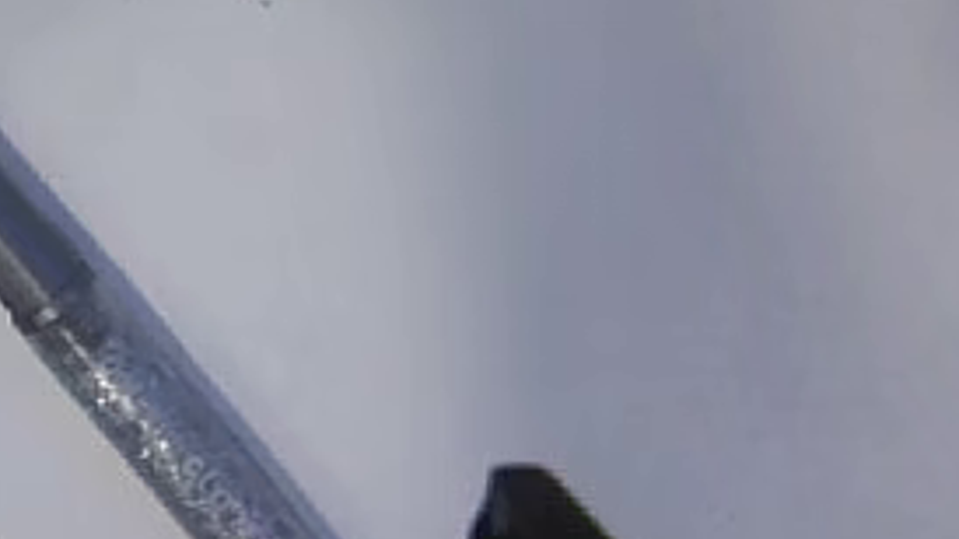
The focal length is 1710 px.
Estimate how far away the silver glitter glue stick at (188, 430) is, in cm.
26.0
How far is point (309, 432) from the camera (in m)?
0.266
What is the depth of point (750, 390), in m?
0.268
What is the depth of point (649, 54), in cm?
25.3
